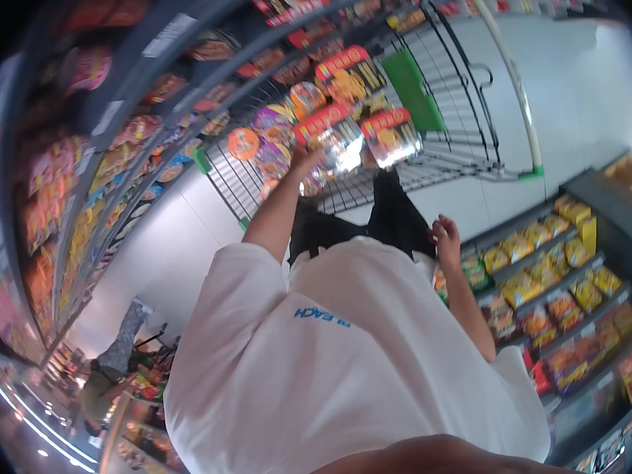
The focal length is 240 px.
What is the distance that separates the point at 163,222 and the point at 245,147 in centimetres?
114.6

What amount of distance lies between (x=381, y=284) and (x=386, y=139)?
519 mm

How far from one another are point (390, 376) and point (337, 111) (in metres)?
0.674

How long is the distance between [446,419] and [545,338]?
1.132 metres

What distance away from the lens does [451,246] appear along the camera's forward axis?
1.702 feet

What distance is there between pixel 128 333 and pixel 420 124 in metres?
2.445

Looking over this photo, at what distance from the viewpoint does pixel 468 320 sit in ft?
1.376

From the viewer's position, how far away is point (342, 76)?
1.989 feet

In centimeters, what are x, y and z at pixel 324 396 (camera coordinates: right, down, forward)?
(0.7, 14.0, 18.2)

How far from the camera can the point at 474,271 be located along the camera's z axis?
1.261 m

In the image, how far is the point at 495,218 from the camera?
4.237 ft

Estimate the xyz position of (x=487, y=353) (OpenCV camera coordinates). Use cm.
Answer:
(34.7, 23.2, 36.0)

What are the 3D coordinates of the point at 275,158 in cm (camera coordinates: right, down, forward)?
(-13.7, -26.3, 78.5)

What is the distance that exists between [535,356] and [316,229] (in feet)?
4.161

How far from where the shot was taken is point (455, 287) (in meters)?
0.482

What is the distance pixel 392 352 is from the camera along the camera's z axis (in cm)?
24.1

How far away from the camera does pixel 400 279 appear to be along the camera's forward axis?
1.240ft

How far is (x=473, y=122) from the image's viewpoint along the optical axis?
439 millimetres
